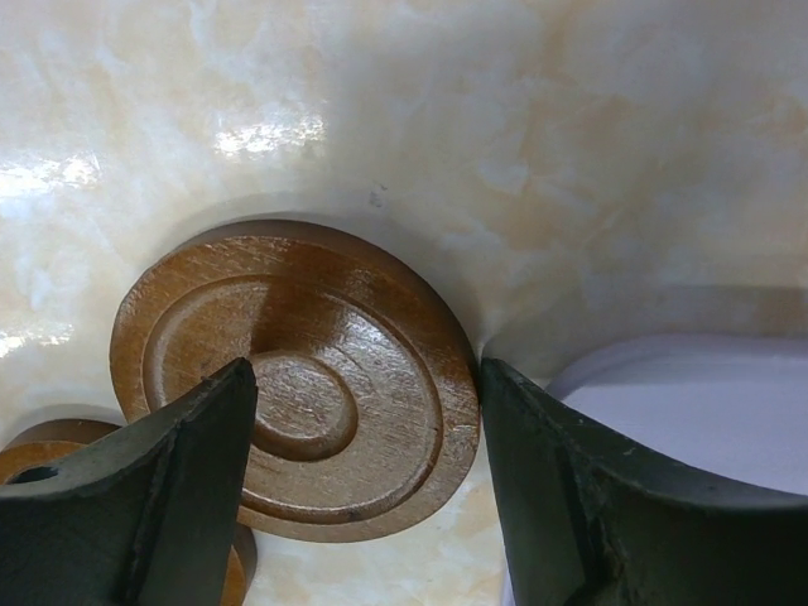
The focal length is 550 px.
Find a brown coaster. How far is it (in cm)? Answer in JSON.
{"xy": [280, 293], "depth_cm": 14.3}
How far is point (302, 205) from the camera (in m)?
0.141
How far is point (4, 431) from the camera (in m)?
0.206
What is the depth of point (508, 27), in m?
0.114
